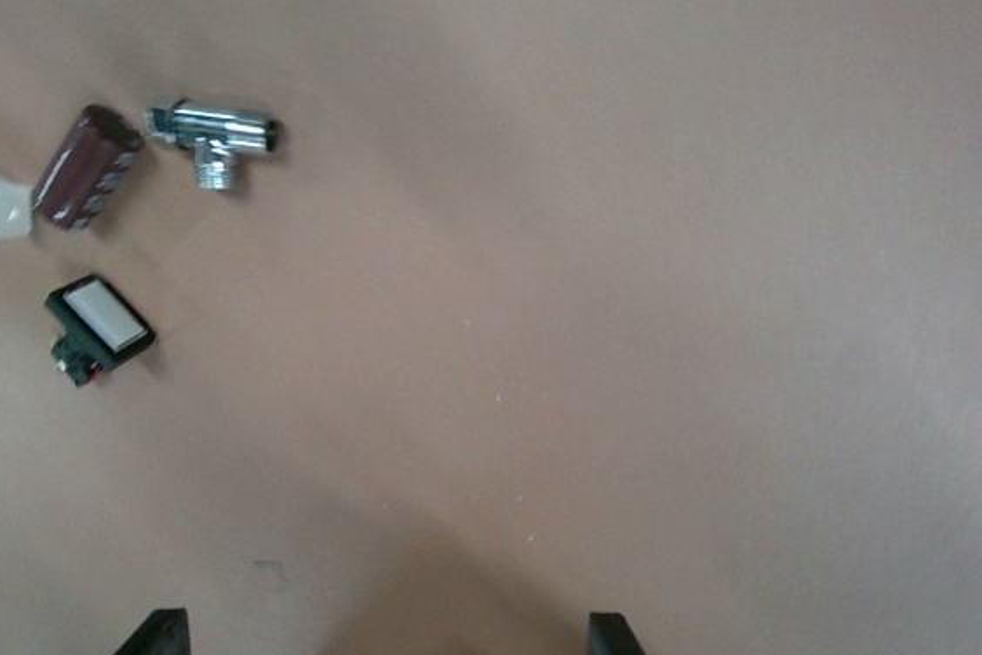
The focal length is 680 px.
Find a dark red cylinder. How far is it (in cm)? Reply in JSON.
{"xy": [86, 164], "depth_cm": 32.9}
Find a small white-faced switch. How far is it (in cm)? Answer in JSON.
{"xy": [100, 326], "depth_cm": 36.4}
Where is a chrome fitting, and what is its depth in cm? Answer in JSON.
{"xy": [218, 138], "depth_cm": 31.0}
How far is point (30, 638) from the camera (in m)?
0.542
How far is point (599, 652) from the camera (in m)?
0.136
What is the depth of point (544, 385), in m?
0.335
